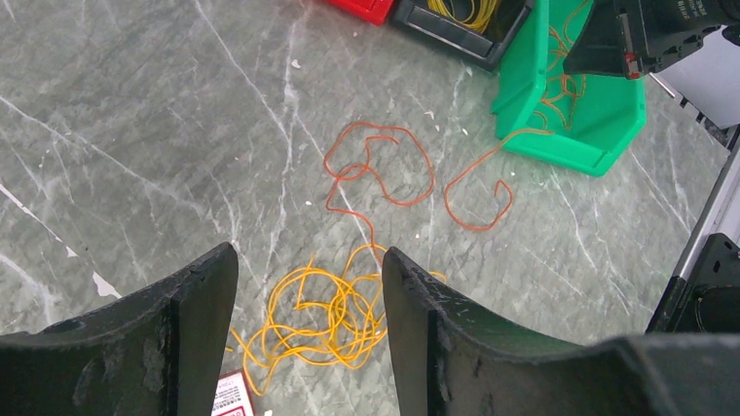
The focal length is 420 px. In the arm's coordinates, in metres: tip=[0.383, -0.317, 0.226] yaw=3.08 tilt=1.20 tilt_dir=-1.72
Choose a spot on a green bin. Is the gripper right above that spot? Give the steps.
Green bin: pixel (586, 143)
Where the gripper would land: (261, 299)
Offset right in the image ~ 0.309 m
Offset up in the image ~ 0.157 m
Image right, in the arm's axes = (cos(yaw), sin(yaw)) = (cos(3.08), sin(3.08)) = (-0.998, 0.062)
Image up, in the arm's axes = (-sin(yaw), cos(yaw)) = (-0.062, -0.998)
Move = offset right * image right + offset up * image up = 0.309 * (-0.998, 0.062) + 0.157 * (-0.062, -0.998) = (-0.318, -0.138) m
Goal = tip + move = (0.383, -0.317) + (-0.318, -0.138) = (0.065, -0.455) m
Distance to move = sqrt((-0.318)**2 + (-0.138)**2) = 0.347 m
Lined up (within 0.02 m)? 0.347 >= 0.02, so no
